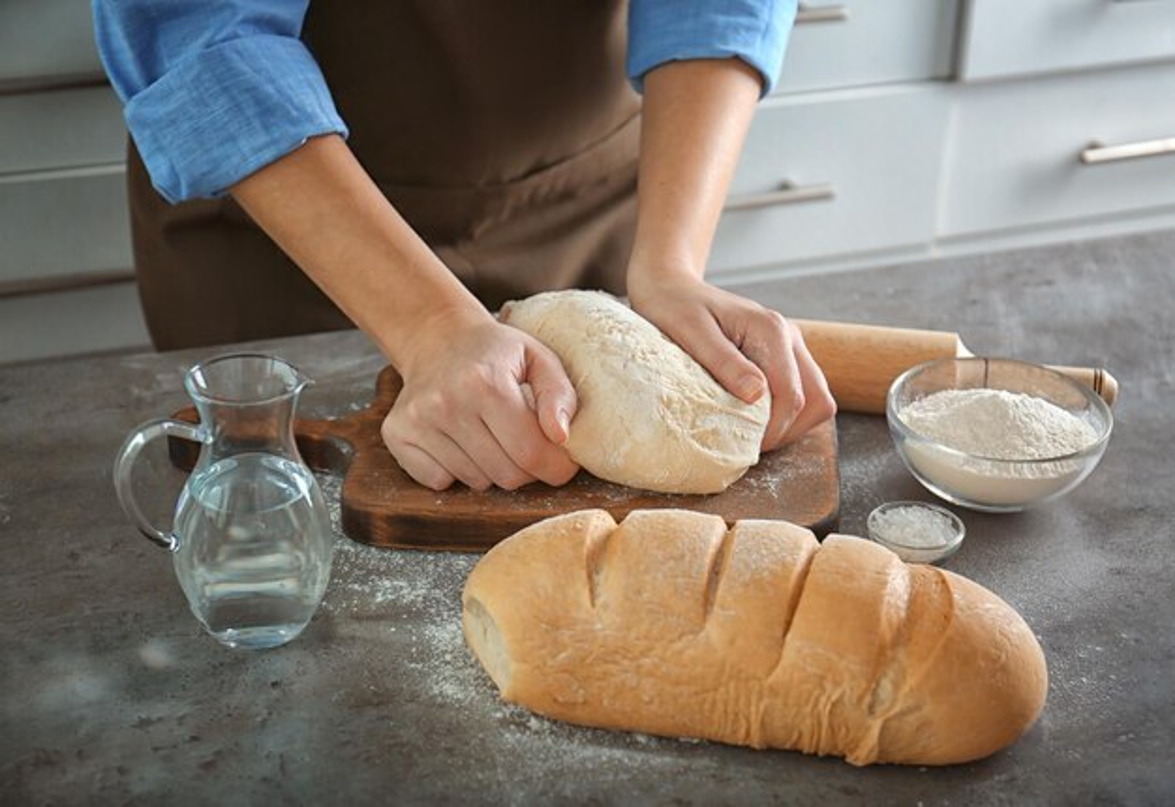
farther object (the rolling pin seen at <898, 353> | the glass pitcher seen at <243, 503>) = the rolling pin
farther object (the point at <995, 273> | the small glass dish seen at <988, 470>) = the point at <995, 273>
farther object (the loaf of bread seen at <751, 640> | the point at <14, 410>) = the point at <14, 410>
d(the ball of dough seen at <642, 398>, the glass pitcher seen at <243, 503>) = 0.9 feet
